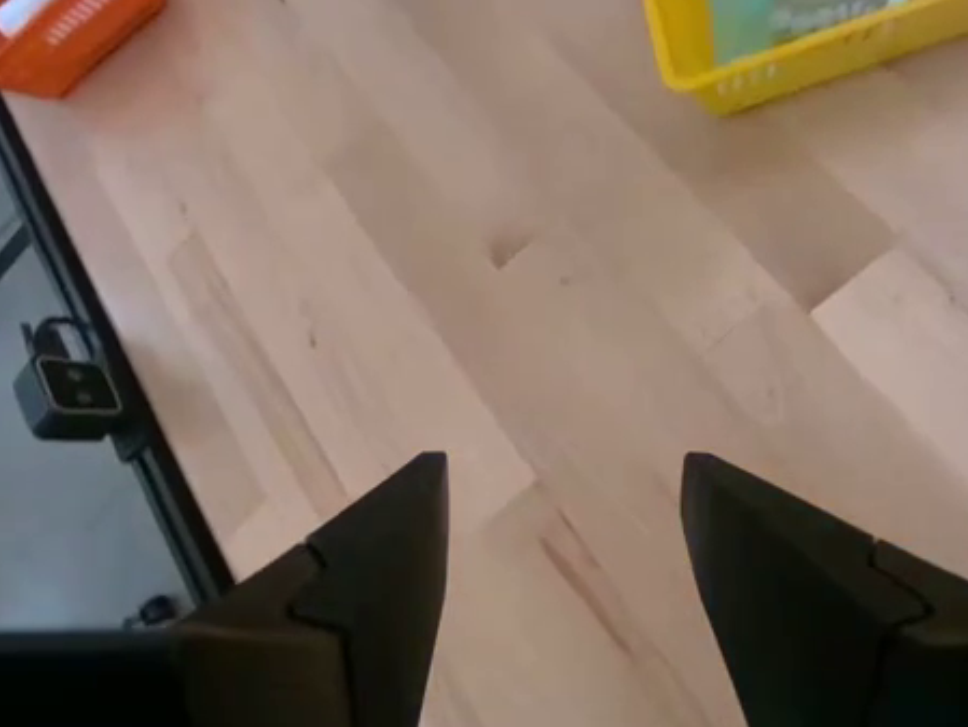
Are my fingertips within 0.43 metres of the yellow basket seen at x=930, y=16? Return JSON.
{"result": true}
